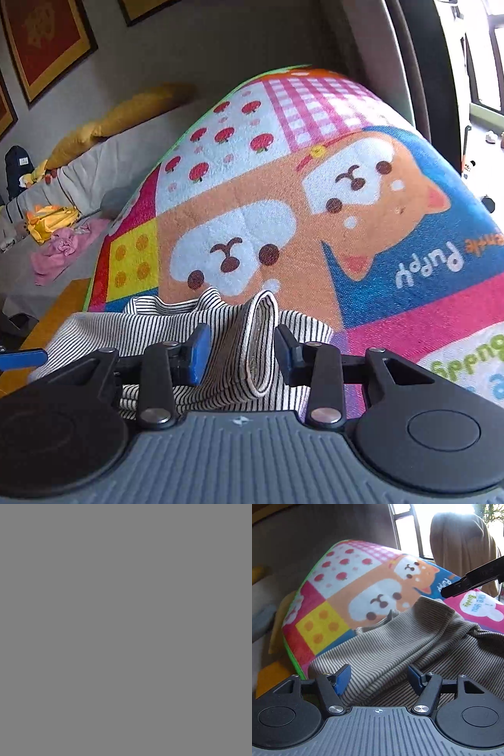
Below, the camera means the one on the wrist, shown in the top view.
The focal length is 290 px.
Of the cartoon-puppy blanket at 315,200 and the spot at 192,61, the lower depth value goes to the cartoon-puppy blanket at 315,200.
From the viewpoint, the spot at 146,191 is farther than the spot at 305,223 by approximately five inches.
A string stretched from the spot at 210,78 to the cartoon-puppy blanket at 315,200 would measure forty-one inches.
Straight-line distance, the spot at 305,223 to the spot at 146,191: ten inches.
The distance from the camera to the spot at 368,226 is ten inches.
